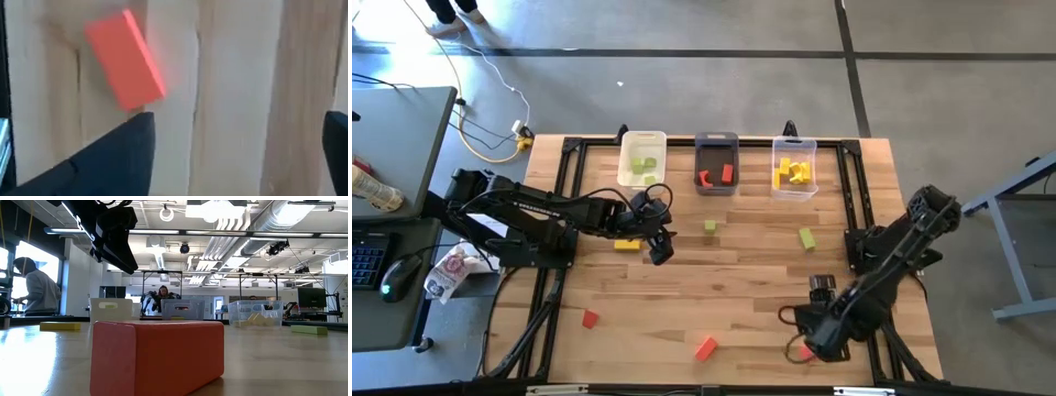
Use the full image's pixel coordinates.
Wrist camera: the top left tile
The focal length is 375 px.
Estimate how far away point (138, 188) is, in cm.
8.9
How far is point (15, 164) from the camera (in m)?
0.275
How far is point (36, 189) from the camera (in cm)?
6.2
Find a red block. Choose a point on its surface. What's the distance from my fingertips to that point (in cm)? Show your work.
Where the fingertips would meet: at (243, 126), depth: about 10.9 cm
Red block: at (126, 61), depth: about 23.9 cm
Forward = object depth - fingertip depth = 23.9 - 10.9 = 13.0 cm
Right of the fingertips: about -6.3 cm
Down from the fingertips: about -1.9 cm
Total distance = sqrt(forward^2 + right^2 + down^2) = sqrt(13.0^2 + (-6.3)^2 + (-1.9)^2) = 14.6 cm
